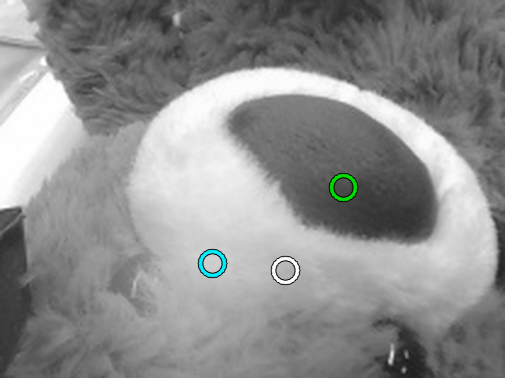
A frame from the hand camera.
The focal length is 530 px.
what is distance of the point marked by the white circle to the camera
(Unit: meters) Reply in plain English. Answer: The point marked by the white circle has a depth from the camera of 0.083 meters.
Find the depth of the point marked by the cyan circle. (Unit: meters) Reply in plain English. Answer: In this image, the depth of the point marked by the cyan circle is roughly 0.085 meters.
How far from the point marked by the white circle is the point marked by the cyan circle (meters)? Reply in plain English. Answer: The point marked by the cyan circle and the point marked by the white circle are 0.012 meters apart.
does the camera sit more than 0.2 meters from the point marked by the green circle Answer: no
